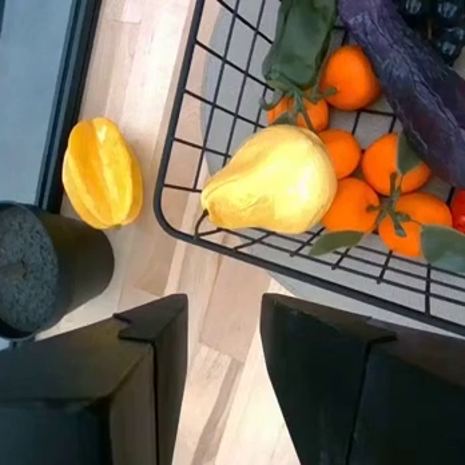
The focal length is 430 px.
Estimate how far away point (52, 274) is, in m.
0.395
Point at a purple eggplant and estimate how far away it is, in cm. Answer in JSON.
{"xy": [436, 94], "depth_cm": 26.6}
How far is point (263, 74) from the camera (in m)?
0.328
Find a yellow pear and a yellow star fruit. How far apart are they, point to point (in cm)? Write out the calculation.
Yellow pear: at (289, 181), depth ~ 28.4 cm
Yellow star fruit: at (103, 175), depth ~ 41.0 cm
Difference in the image plane ~ 14.8 cm
Depth difference = 41.0 - 28.4 = 12.6 cm
Straight-line distance = sqrt(difference in the image plane**2 + depth difference**2) = sqrt(14.8**2 + 12.6**2) = 19.4 cm
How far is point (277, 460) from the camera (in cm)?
38.0
